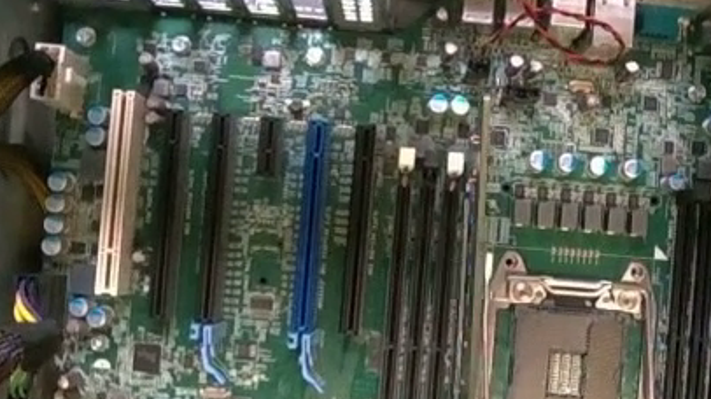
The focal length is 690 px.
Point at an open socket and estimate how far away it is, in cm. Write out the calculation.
Location: (570, 364)
Endpoints: (483, 363), (654, 376)
Apparent size = √((654 - 483)² + (376 - 363)²) = 171 px
Physical size ≈ 7.5 cm
Depth = focal length · physical size / apparent size = 690 · 7.5 / 171 = 30.3 cm
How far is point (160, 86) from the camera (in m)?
0.298
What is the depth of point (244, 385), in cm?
30.0
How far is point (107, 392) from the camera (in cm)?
29.8
